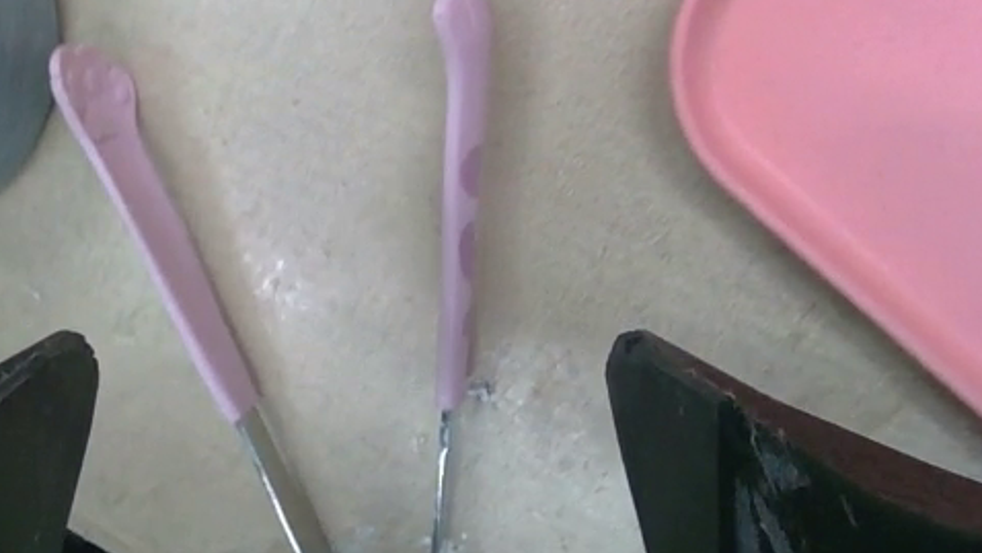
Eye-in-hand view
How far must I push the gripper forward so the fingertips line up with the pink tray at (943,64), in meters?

0.058 m.

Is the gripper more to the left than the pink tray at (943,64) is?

Yep.

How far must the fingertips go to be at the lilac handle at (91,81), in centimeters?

11.5 cm.

